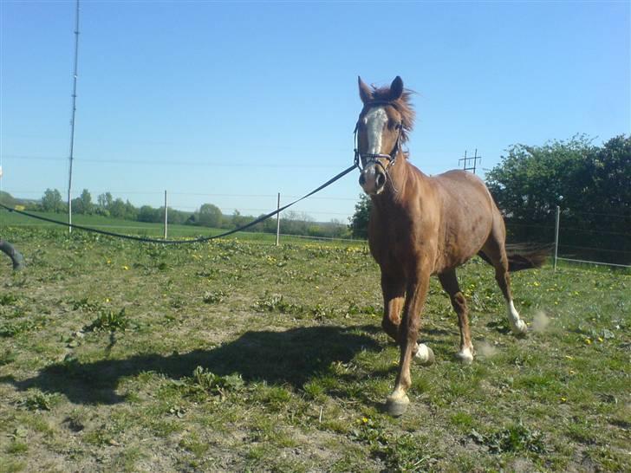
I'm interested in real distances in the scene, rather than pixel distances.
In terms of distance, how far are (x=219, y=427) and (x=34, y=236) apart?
47.5 ft

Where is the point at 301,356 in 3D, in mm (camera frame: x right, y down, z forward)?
(-144, 1209, 5105)

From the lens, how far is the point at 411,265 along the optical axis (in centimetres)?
451

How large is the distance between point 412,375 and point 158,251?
929cm

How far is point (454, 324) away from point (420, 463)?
12.3 feet

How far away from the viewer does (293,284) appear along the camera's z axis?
9.09 meters

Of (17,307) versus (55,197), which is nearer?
(17,307)

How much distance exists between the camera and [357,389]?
4.34m

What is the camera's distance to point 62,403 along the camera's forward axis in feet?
12.8

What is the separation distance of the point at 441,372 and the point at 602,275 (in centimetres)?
1039

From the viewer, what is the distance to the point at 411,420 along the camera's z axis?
152 inches

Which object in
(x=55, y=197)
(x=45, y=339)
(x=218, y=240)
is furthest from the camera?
(x=55, y=197)

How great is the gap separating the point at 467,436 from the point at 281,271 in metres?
7.18

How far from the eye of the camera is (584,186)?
25172mm

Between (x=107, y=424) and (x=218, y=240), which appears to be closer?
(x=107, y=424)

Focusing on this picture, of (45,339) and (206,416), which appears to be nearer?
(206,416)

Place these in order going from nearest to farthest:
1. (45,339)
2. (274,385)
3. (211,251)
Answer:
(274,385)
(45,339)
(211,251)

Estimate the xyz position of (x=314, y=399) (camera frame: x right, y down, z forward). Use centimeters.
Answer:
(-1, 133, 414)

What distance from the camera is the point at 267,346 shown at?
545cm

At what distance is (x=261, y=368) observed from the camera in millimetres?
4742

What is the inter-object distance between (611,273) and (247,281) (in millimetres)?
10916

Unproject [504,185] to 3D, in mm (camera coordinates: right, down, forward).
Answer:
(10520, -2816, 28156)

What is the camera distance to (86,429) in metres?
3.55
